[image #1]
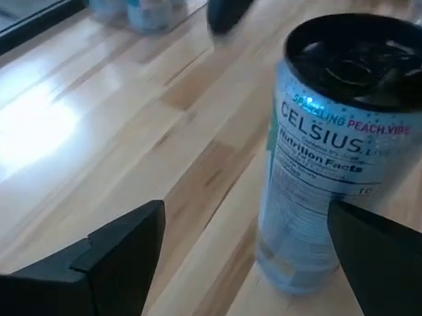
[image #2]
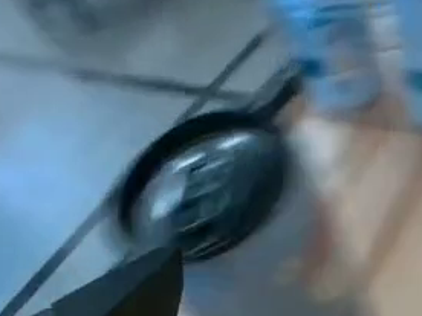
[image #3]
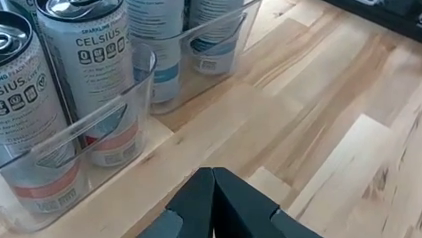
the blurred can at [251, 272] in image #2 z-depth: 4.5 inches
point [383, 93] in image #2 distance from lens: 12.9 inches
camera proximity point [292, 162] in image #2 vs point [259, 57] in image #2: Point [292, 162] in image #2
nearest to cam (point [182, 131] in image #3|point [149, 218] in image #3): Point [149, 218] in image #3
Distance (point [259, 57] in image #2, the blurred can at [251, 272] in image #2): 87.8 inches
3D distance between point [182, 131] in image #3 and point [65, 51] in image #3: 6.4 inches
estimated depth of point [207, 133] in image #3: 13.5 inches
